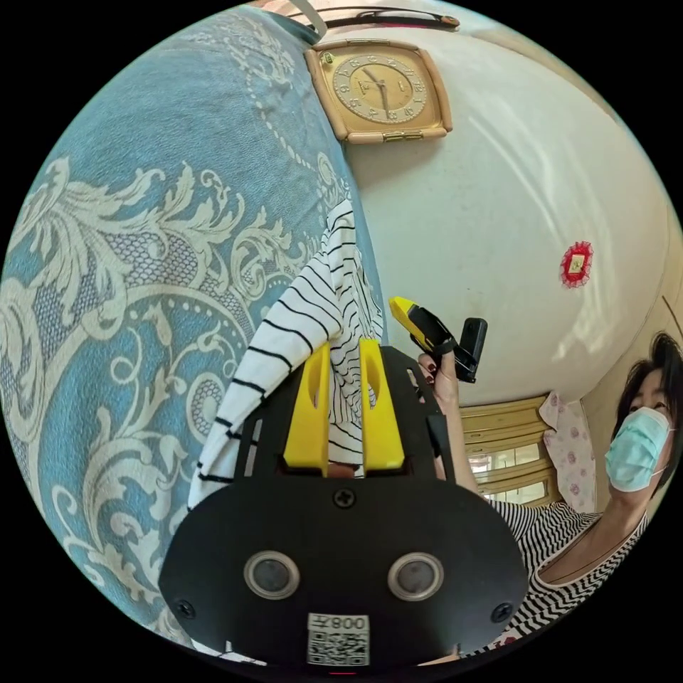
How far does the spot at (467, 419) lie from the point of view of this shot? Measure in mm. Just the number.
2419
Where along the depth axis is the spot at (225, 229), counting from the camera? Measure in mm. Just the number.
153
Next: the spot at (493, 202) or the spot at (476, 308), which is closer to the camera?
spot at (493, 202)
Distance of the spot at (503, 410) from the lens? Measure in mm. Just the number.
2224
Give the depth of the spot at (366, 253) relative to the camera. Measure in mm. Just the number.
880
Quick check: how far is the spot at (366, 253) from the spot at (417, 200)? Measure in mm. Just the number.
434
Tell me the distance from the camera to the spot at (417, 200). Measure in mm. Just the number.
850
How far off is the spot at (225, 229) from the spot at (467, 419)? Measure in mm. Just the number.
3141
